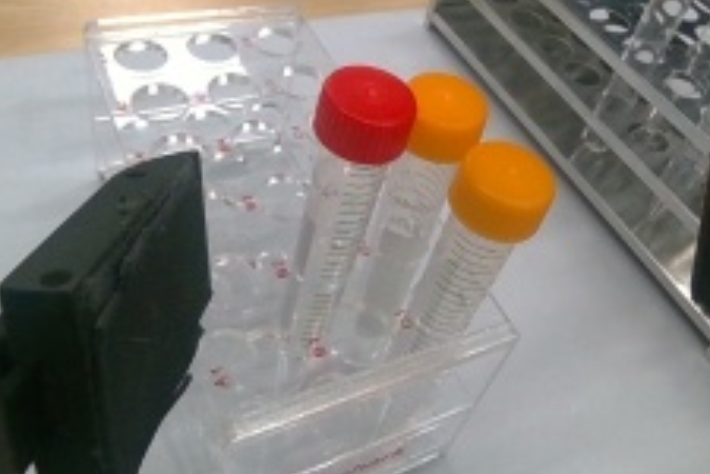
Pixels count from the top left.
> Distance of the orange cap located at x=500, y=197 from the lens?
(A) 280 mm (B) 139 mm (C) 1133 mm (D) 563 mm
(B)
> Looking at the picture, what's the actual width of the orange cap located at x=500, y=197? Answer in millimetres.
19 mm
